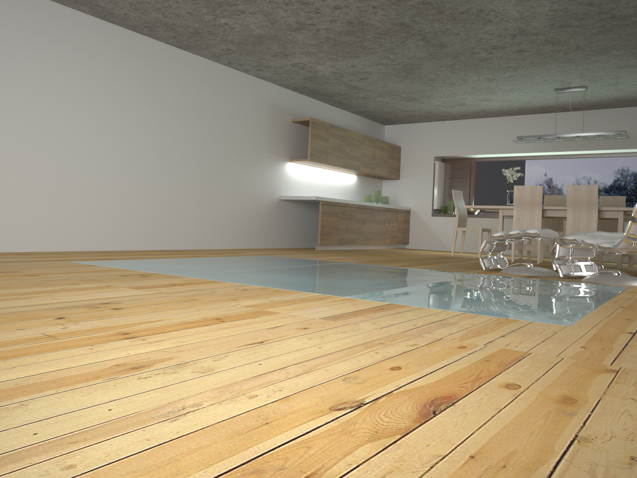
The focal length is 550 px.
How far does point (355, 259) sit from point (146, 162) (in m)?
2.66

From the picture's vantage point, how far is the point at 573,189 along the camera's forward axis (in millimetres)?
6859

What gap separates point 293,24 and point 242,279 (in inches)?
128

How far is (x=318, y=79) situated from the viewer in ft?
25.7

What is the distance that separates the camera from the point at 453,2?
16.4 feet

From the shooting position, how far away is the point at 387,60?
22.4 feet

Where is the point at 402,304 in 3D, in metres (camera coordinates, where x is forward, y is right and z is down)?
(2.73, 0.42, 0.41)

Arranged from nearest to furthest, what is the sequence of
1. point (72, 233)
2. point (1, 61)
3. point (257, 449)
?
point (257, 449)
point (1, 61)
point (72, 233)

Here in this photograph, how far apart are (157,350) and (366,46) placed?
5.43m

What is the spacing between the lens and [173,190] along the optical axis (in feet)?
22.0

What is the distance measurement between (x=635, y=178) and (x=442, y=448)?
374 inches

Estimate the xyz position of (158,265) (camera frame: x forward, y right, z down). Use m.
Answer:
(4.39, -1.27, 0.34)

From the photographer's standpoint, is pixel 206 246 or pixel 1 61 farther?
pixel 206 246

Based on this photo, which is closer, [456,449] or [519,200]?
[456,449]

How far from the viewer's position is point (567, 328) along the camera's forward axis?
2227 millimetres

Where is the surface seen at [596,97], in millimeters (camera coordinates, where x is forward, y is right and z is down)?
(8169, 4124, -1851)

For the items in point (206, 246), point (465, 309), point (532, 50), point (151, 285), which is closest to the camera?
point (465, 309)

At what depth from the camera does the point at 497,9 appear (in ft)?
16.8

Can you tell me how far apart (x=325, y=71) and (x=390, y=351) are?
6.23 meters

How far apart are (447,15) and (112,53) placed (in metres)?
3.53

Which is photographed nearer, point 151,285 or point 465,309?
point 465,309

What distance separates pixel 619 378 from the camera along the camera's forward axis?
1.48 metres

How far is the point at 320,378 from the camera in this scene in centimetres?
135
